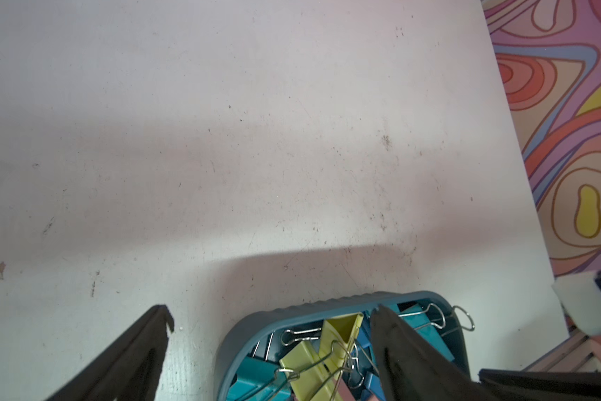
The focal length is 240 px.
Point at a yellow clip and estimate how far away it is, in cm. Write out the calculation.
Position in the image: (342, 327)
Endpoints: (321, 334), (352, 343)
Span in the image = sqrt((352 - 321)**2 + (343 - 334)**2) = 32 px
Physical span ~ 2.6 cm
Depth = focal length * physical span / span in the image = 240 * 2.6 / 32 = 19.5 cm
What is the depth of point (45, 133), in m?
0.18
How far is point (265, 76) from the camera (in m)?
0.27
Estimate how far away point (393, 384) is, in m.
0.08
